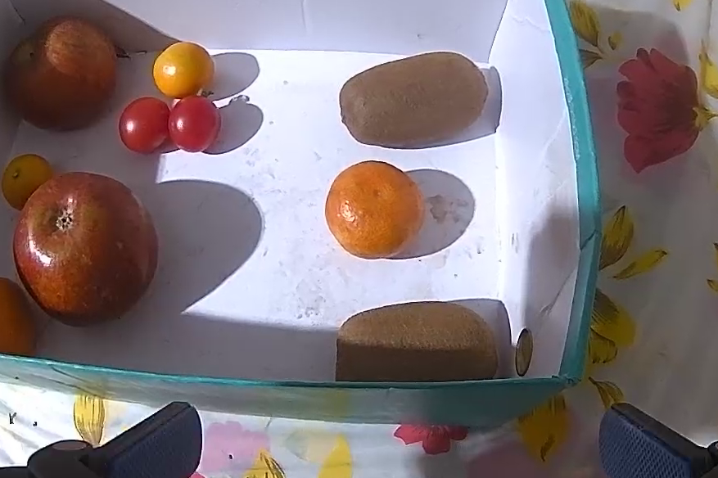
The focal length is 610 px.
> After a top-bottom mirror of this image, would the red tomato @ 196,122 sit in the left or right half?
Left
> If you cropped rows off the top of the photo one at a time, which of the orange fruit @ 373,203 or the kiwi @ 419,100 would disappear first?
The kiwi
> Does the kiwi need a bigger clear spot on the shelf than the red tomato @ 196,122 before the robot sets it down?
Yes
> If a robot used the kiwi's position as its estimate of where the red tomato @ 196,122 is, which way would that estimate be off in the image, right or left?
Right
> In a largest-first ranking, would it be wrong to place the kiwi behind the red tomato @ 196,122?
Yes
